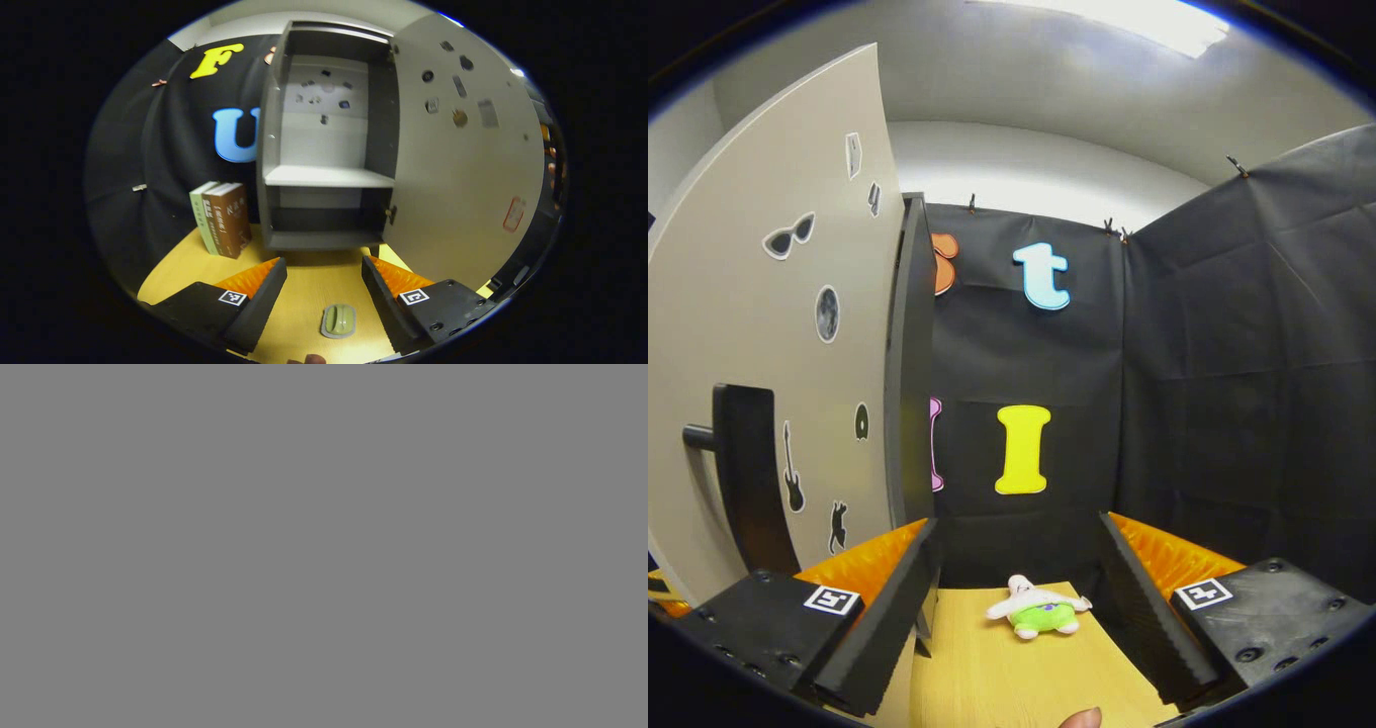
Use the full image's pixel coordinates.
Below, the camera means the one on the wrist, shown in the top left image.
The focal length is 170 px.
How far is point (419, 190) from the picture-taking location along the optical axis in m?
0.314

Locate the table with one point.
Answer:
[176,268]

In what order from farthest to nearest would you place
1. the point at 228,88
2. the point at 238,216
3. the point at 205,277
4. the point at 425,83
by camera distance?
the point at 228,88
the point at 238,216
the point at 205,277
the point at 425,83

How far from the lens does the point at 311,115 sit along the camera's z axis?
0.609 m

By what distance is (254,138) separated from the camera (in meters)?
0.702

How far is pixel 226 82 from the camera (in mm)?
571

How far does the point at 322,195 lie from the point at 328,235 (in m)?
0.246

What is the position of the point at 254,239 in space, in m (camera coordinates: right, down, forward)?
(-0.286, 0.266, 0.609)

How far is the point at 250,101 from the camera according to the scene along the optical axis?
25.45 inches

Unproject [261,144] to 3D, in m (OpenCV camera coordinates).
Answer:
(-0.135, -0.101, 0.334)

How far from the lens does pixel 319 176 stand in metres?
0.439

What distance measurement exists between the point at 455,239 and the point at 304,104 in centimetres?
69.9

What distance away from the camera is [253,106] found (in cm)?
65.9

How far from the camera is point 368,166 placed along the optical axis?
0.653 meters

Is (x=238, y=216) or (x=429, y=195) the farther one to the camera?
(x=238, y=216)

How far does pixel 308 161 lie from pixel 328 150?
3.76 inches

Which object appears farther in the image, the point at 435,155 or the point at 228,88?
the point at 228,88

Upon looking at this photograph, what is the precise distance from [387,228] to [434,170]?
0.799 feet

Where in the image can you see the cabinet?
(324, 151)
